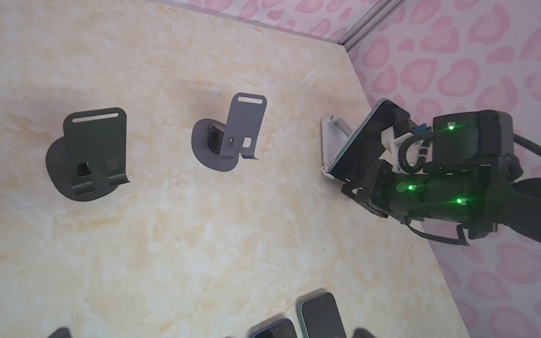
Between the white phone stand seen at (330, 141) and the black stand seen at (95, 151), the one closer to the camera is the black stand.
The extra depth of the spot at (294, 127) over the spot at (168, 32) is 10.5 cm.
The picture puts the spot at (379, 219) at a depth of 61.9 cm.
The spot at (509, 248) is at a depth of 66.5 cm.
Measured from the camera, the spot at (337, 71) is 75.2 cm away.
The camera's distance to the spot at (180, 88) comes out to 43.7 cm.
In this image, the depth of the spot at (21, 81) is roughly 29.1 cm.
